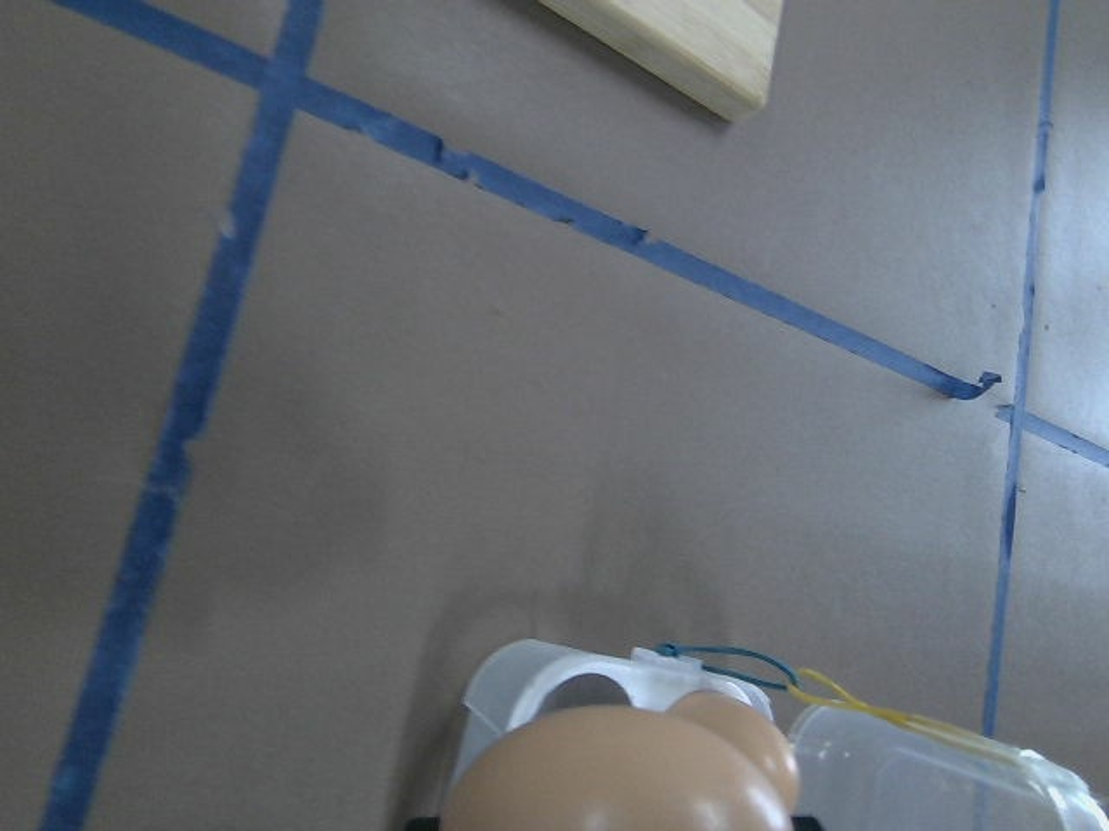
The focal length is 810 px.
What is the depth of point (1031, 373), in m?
0.443
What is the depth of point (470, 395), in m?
0.252
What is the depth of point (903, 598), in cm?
37.1
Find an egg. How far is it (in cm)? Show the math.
Pixel: (583, 769)
Edges: (468, 768), (756, 768)
Span in pixels = 756 - 468 = 288 px
True span ~ 5.6 cm
Depth = focal length * true span / span in pixels = 810 * 5.6 / 288 = 15.8 cm
